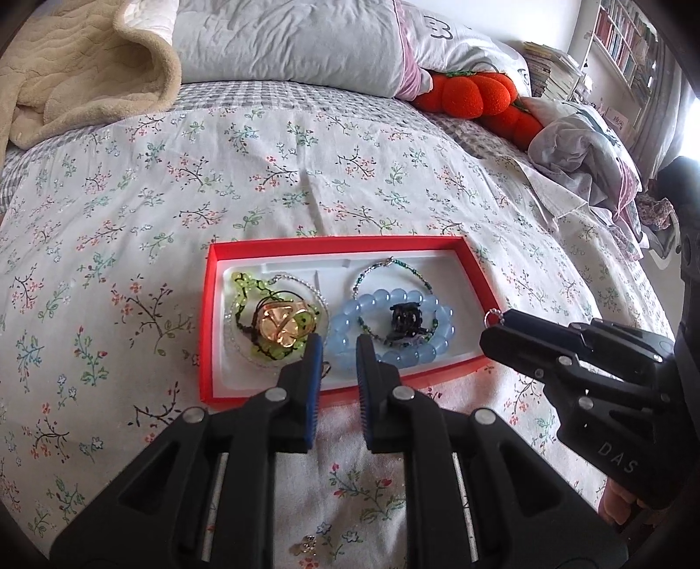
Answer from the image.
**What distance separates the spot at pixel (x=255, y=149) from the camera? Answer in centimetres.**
29.6 centimetres

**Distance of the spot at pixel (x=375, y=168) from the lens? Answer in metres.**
0.345 metres

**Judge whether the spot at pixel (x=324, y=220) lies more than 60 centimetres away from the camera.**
no

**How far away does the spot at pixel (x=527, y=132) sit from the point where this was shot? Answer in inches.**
22.3 inches

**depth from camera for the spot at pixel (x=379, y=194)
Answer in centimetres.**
32.0 centimetres

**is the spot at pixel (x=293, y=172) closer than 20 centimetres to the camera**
no

